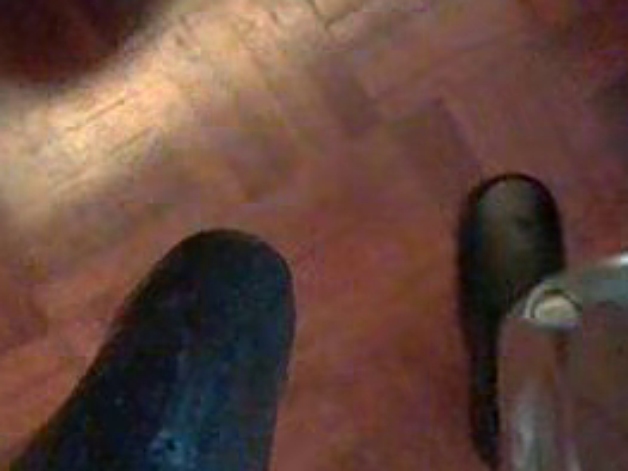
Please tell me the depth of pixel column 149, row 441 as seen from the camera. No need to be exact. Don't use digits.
Sixty-seven millimetres
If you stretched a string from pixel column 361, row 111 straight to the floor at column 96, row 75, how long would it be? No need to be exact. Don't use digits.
One hundred seventy-two millimetres
